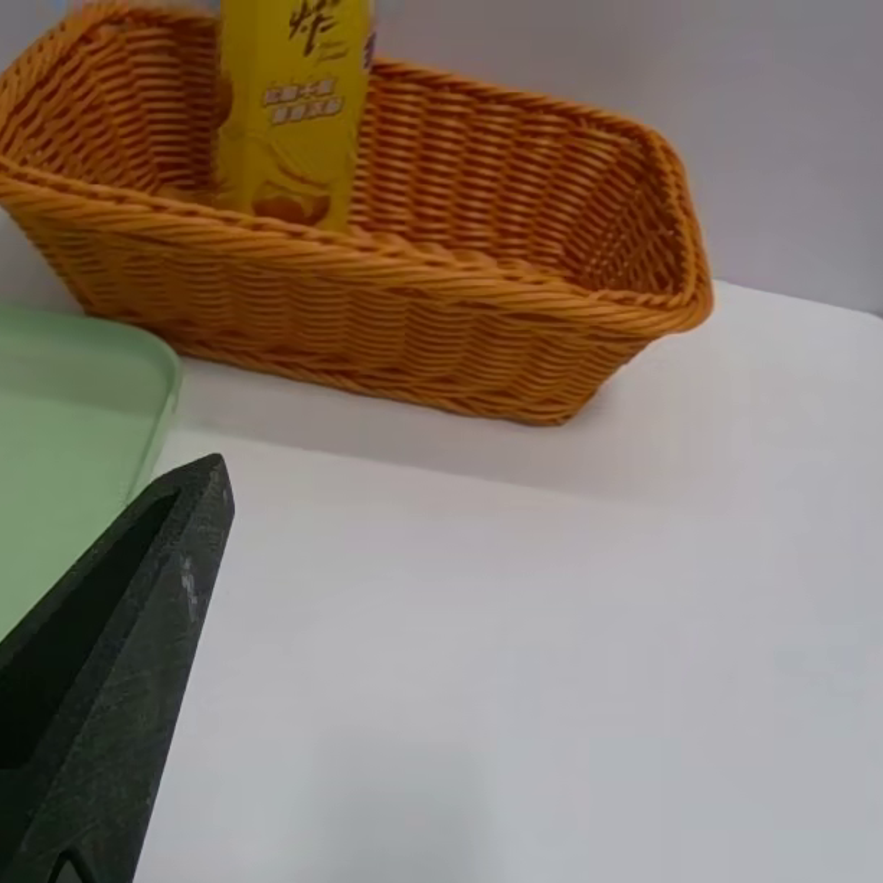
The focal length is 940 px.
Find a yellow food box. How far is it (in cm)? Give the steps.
Position in the image: (296, 124)
Edges: (225, 110), (360, 115)
Apparent span = √((360 − 225)² + (115 − 110)²) = 135 px
Actual span ≈ 5.3 cm
Depth = focal length × actual span ÷ apparent span = 940 × 5.3 ÷ 135 = 36.9 cm
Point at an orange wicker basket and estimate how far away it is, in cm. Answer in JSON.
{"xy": [493, 333], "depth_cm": 36.9}
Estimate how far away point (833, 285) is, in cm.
57.0
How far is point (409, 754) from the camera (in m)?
0.298
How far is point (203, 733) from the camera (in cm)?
28.7
